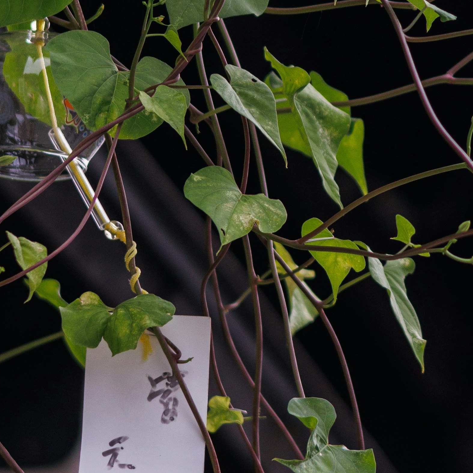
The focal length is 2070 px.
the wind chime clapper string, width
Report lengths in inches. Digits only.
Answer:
0.2
